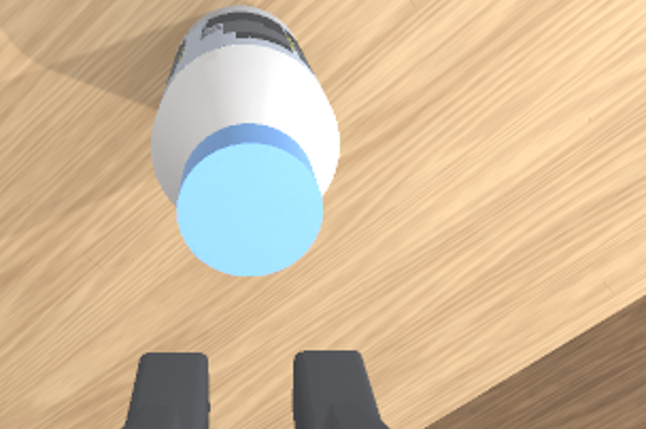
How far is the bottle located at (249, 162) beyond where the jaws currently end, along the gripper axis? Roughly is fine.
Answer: Around 4 cm to go.
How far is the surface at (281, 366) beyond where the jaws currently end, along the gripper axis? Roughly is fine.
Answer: Around 17 cm to go.
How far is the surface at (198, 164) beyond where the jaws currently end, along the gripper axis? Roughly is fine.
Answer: Around 4 cm to go.
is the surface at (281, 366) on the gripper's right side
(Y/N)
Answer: Y.
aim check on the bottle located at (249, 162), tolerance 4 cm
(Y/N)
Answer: Y.
